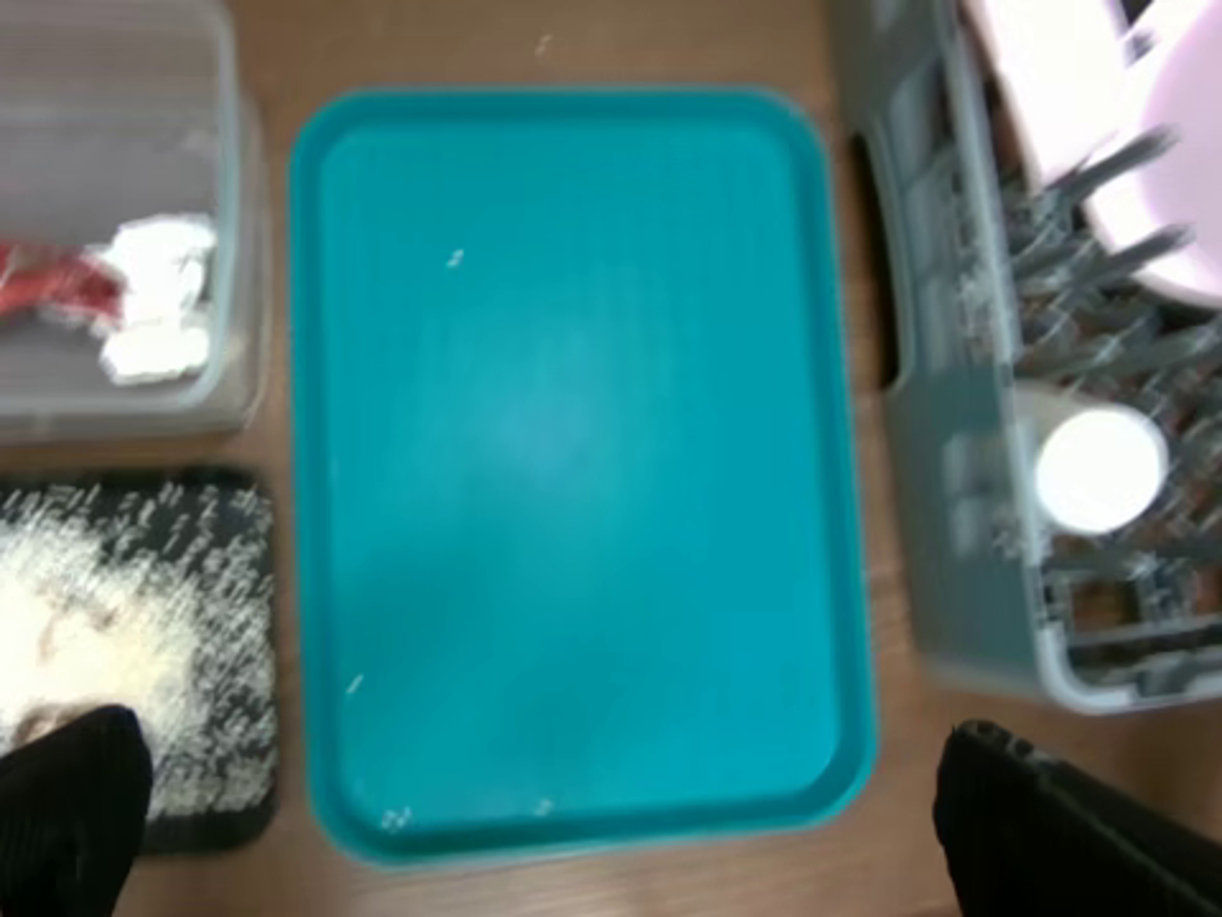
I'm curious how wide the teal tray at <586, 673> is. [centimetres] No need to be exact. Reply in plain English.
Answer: In reality, the teal tray at <586, 673> is 30 centimeters wide.
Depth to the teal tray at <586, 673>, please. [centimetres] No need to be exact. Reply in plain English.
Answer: The estimated depth of the teal tray at <586, 673> from the camera is 45 centimeters.
